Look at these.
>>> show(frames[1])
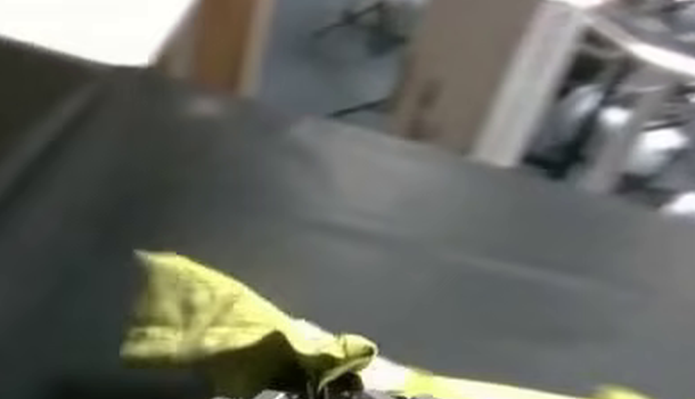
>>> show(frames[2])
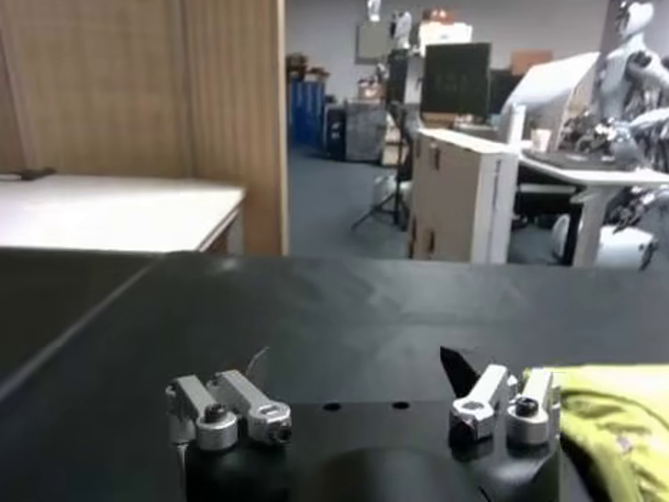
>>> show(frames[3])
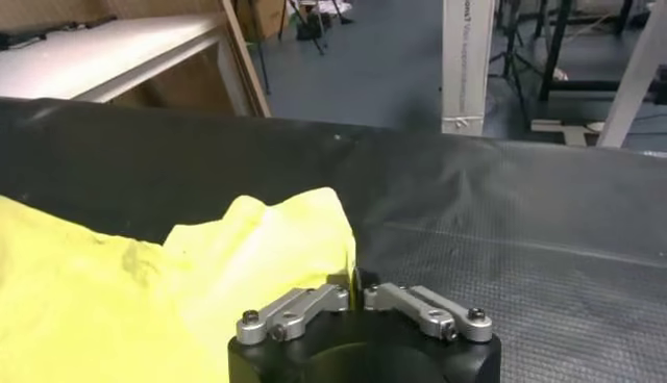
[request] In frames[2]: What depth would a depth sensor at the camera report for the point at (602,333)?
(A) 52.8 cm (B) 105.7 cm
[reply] (A)
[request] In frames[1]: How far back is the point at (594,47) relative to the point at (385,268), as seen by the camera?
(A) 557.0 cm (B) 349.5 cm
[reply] (B)
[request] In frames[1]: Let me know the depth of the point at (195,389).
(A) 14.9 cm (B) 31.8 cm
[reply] (B)
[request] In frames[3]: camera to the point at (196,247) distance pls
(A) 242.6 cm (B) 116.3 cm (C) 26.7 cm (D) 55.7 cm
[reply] (C)
